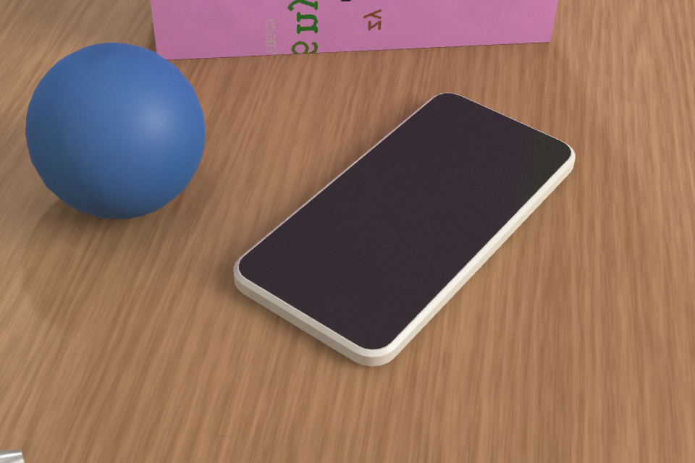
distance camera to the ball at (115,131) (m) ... 0.364
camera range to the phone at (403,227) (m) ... 0.398
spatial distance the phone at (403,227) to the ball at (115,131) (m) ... 0.113
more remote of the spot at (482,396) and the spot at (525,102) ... spot at (525,102)
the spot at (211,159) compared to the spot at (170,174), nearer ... spot at (170,174)
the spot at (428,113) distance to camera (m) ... 0.450
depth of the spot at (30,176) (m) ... 0.427
